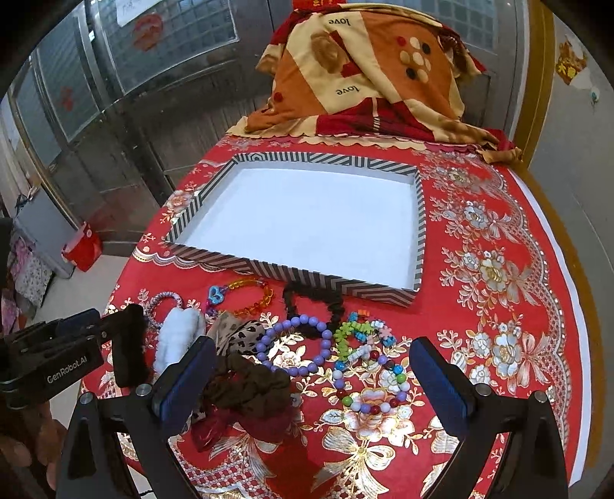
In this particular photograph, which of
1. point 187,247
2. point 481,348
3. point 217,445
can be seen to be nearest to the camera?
point 217,445

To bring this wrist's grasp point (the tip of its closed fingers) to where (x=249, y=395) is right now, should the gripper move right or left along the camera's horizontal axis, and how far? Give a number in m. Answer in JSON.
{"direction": "left", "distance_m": 0.049}

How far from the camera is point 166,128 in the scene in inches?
30.46

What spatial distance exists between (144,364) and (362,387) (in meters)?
0.249

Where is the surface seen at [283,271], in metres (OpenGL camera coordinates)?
(-0.026, 0.001, -0.242)

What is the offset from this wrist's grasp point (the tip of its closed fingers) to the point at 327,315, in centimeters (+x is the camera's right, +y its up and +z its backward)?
(1.7, -0.8, -11.1)

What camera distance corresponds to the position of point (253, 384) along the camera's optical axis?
173 mm

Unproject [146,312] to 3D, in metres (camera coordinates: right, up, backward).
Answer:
(-0.224, -0.055, -0.265)

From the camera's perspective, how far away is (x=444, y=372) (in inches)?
2.94

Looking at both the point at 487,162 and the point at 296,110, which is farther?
the point at 296,110

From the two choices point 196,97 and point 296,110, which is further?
point 196,97

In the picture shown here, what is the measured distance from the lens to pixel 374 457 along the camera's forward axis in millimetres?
156

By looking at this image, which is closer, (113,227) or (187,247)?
(187,247)

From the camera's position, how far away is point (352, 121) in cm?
44.8

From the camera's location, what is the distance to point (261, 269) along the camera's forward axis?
252 millimetres

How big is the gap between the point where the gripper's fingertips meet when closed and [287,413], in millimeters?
90

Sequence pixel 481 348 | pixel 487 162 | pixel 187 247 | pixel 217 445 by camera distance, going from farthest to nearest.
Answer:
pixel 487 162
pixel 187 247
pixel 481 348
pixel 217 445

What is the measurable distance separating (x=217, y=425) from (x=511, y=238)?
45.2 cm

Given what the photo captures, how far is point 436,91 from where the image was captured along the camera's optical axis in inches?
15.61

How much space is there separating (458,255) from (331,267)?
0.555ft

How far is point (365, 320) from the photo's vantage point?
0.754 feet

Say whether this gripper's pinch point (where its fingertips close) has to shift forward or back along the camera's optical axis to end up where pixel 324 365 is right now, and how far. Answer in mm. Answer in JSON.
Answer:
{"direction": "forward", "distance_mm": 83}

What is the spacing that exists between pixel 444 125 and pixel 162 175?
1.267 metres

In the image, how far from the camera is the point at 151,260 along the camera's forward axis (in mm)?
317

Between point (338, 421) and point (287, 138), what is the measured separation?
0.539 meters

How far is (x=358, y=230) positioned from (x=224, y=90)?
787 mm

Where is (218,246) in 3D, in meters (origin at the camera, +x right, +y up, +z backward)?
(-0.126, 0.036, -0.310)
